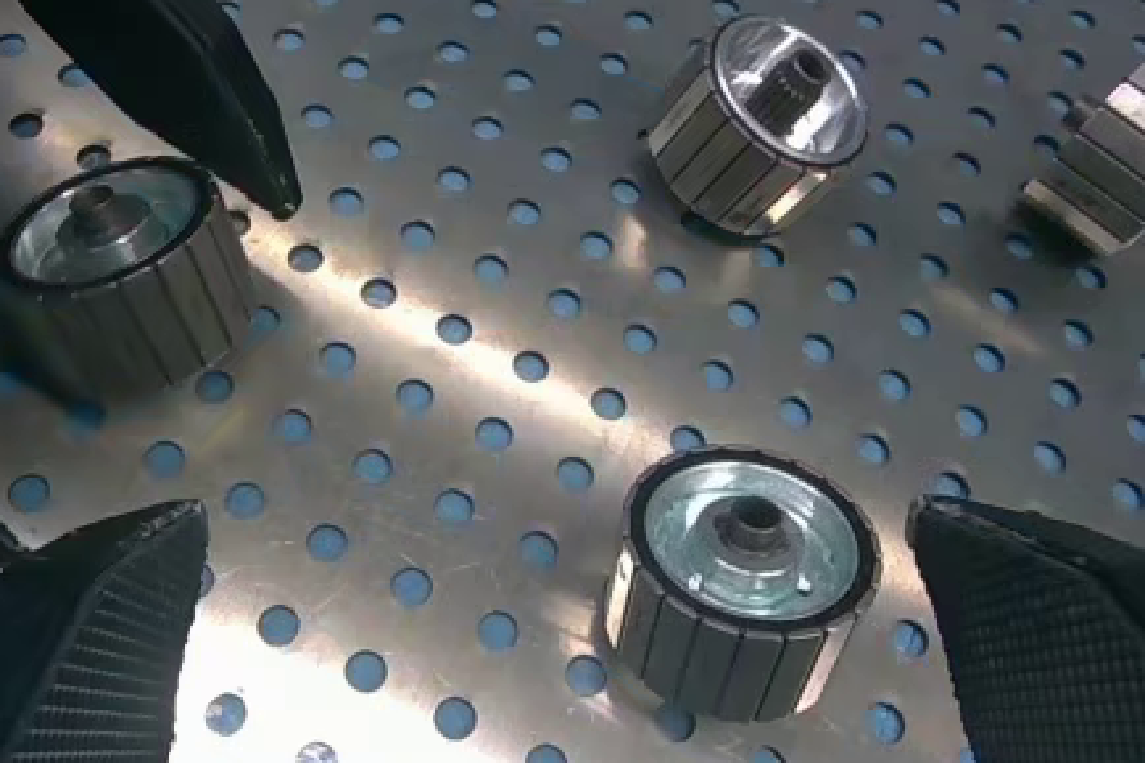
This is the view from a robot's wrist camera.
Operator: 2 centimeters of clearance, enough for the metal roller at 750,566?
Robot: No
